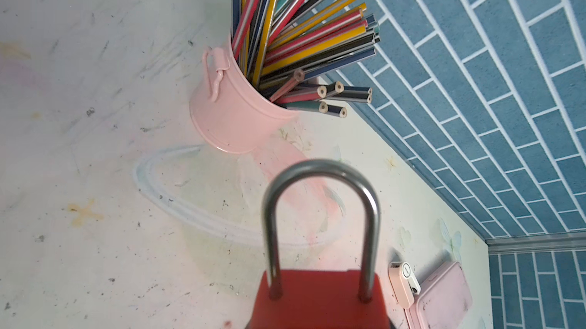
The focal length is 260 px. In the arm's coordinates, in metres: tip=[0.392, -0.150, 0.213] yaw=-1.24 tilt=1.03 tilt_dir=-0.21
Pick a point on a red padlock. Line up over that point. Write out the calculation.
Red padlock: at (319, 320)
Spot straight below the gripper: (170, 301)
Gap right in the picture ≈ -0.016 m, after correcting for the viewing angle (in raw pixels, the point is right of the landing spot)
Gap up in the picture ≈ 0.005 m, after correcting for the viewing angle (in raw pixels, the point is below the landing spot)
Picture right, in the arm's axes = (cos(yaw), sin(yaw)) = (cos(-1.24), sin(-1.24)) = (0.325, -0.946)
Picture up, in the arm's axes = (-sin(yaw), cos(yaw)) = (0.946, 0.325)
Move = gap right × picture right + gap up × picture up = -0.016 × (0.325, -0.946) + 0.005 × (0.946, 0.325) = (0.000, 0.017) m
Target = tip + move = (0.392, -0.150) + (0.000, 0.017) = (0.392, -0.133) m
Distance to move = √(0.000² + 0.017²) = 0.017 m
Lined up to begin with (within 0.02 m)? 0.017 < 0.02, so yes
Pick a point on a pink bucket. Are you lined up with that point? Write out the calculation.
Pink bucket: at (232, 112)
Spot straight below the gripper: (170, 301)
Gap right in the picture ≈ 0.008 m
Gap up in the picture ≈ 0.153 m
Picture right, in the arm's axes = (cos(yaw), sin(yaw)) = (cos(-1.24), sin(-1.24)) = (0.325, -0.946)
Picture up, in the arm's axes = (-sin(yaw), cos(yaw)) = (0.946, 0.325)
Move = gap right × picture right + gap up × picture up = 0.008 × (0.325, -0.946) + 0.153 × (0.946, 0.325) = (0.147, 0.042) m
Target = tip + move = (0.392, -0.150) + (0.147, 0.042) = (0.539, -0.108) m
Distance to move = √(0.147² + 0.042²) = 0.153 m
Lined up (within 0.02 m)? 0.153 ≥ 0.02, so no
